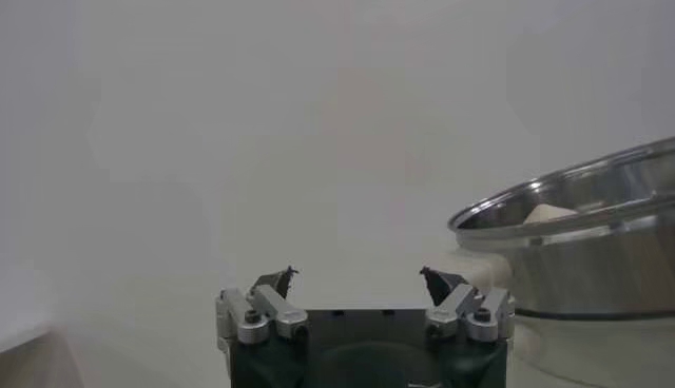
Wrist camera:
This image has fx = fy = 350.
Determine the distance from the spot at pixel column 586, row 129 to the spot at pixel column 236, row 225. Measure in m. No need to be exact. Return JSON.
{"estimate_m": 0.65}
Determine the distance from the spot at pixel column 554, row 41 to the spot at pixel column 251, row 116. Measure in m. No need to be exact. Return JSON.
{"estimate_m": 0.55}
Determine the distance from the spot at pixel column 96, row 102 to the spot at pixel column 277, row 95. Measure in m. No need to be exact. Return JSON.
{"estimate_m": 0.31}
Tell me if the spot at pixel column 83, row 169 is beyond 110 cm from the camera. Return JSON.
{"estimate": false}
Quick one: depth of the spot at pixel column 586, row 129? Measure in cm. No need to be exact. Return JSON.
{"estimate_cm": 62}
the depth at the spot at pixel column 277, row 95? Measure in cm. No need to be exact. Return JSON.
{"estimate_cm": 59}
